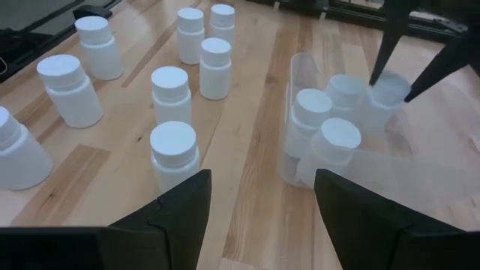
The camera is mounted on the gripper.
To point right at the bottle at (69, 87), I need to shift 6.9 inches left and 0.7 inches up.
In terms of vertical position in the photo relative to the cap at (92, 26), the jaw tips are further down.
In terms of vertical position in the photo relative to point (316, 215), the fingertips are further up.
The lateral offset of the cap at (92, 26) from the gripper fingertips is 7.2 inches left.
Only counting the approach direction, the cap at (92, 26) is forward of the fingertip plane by 8.4 inches.
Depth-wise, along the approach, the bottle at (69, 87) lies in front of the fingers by 5.5 inches.
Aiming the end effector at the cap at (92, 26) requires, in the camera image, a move up.
